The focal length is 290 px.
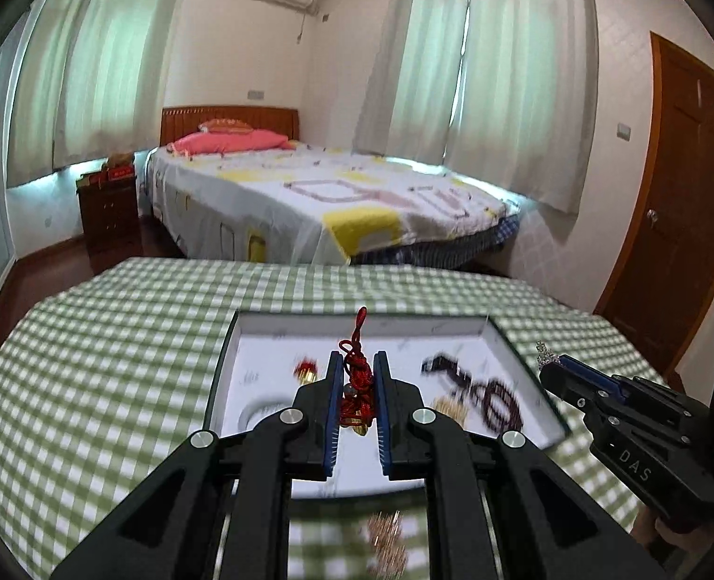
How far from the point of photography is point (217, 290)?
15.07 inches

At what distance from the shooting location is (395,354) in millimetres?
323

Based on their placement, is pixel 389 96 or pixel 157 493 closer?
pixel 157 493

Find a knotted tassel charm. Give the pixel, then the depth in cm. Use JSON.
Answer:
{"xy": [357, 385], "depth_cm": 11.9}

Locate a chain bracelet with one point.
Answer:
(387, 543)

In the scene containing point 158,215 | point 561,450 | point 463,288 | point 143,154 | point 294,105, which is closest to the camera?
point 561,450

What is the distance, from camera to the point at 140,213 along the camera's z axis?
1.727 m

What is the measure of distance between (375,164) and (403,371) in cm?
146.0

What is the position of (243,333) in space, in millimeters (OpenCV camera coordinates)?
(-131, 49, 314)

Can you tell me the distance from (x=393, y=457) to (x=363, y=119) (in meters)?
2.263

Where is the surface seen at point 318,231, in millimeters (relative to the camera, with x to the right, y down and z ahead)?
(-70, -107, 518)

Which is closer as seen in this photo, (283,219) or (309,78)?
(283,219)

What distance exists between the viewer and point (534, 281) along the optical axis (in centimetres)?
152.2

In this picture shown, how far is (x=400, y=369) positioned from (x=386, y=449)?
244mm

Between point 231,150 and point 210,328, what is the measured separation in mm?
1756

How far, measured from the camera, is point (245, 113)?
2.033 metres

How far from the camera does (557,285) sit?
1422 millimetres

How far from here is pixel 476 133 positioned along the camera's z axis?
1.406 metres

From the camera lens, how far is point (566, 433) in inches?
7.87
